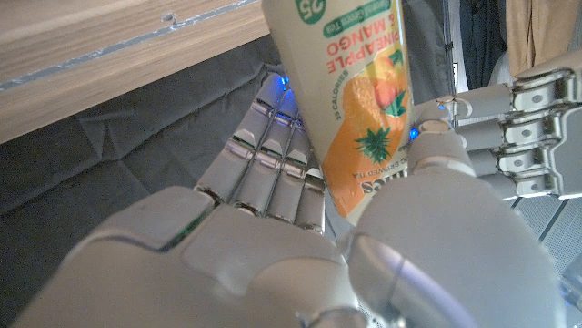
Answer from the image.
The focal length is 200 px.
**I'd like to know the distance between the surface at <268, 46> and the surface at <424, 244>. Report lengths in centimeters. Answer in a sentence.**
The vector from the surface at <268, 46> to the surface at <424, 244> has a length of 58.3 centimeters.

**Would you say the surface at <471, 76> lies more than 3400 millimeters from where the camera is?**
no

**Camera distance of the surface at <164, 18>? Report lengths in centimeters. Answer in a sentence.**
The distance between the lens and the surface at <164, 18> is 20.0 centimeters.

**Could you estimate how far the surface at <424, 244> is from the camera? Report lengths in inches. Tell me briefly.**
The surface at <424, 244> sits 1.8 inches from the camera.

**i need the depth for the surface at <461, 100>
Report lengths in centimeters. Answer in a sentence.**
The surface at <461, 100> appears at a camera distance of 15.5 centimeters.

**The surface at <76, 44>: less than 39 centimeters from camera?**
yes

